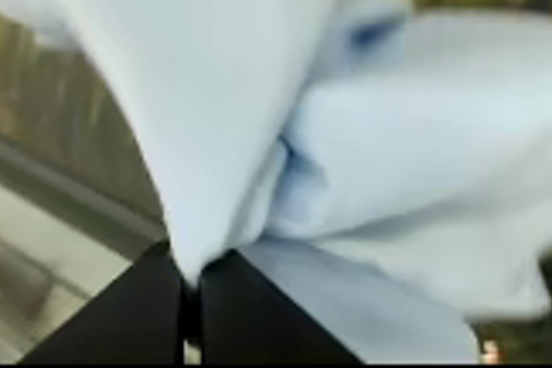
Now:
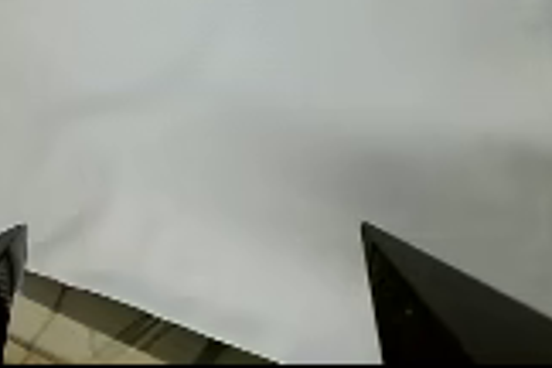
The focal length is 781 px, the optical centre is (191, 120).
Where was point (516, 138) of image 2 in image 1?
out of view
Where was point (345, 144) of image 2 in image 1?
out of view
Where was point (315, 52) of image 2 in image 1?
out of view
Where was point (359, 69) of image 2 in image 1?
out of view
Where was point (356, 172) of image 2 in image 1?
out of view
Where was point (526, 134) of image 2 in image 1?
out of view
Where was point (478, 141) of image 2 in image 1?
out of view
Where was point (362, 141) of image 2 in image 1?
out of view
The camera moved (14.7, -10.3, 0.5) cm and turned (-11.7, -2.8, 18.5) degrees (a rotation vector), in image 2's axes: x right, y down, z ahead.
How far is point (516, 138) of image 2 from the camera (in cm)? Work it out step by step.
Match in image 1: out of view, so can't triangulate
Estimated depth ≈ 25.3 cm
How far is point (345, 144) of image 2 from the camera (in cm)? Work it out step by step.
Match in image 1: out of view, so can't triangulate
Estimated depth ≈ 29.7 cm
